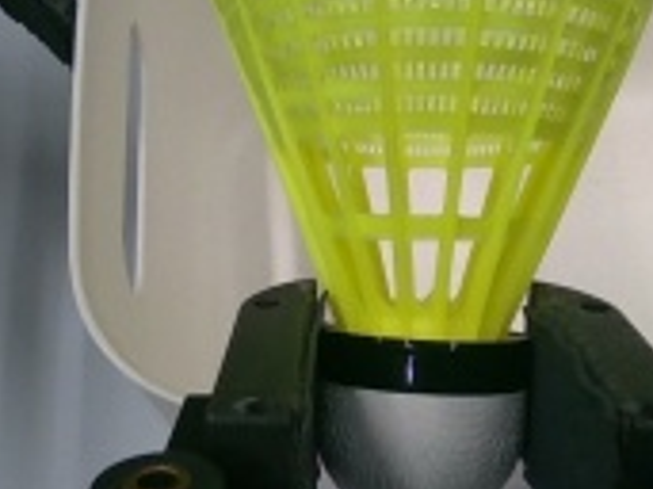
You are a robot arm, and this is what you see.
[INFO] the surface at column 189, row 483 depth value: 67 millimeters.
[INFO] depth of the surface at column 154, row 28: 259 millimeters.
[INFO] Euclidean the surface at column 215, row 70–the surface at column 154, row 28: 58 millimeters.
